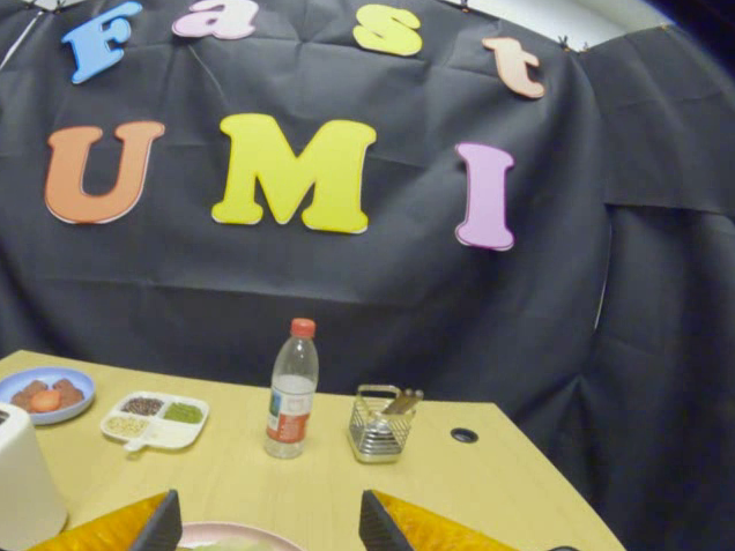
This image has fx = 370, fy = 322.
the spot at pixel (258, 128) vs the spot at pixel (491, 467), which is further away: The spot at pixel (258, 128)
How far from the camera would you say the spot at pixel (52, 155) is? 65.1cm
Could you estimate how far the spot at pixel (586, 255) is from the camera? 92.1cm
